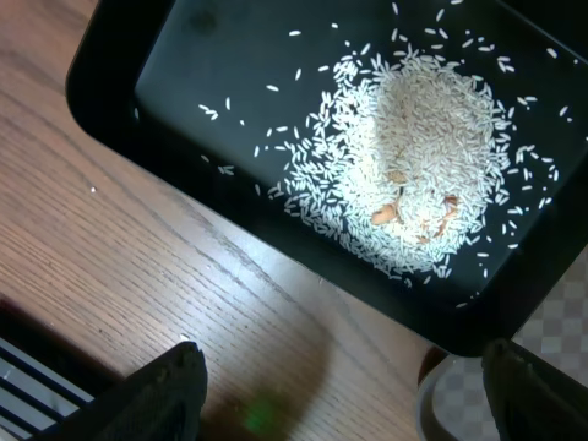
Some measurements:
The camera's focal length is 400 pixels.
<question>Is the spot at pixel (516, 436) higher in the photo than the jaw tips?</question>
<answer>No.</answer>
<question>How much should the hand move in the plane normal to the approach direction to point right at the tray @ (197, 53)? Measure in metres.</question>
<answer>The gripper should go 0.083 metres left and 0.059 metres up.</answer>
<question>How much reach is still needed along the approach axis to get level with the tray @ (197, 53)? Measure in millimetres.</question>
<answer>Around 179 millimetres forward.</answer>
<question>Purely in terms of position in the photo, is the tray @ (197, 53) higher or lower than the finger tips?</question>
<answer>In the photo, the tray @ (197, 53) appears higher than the finger tips.</answer>
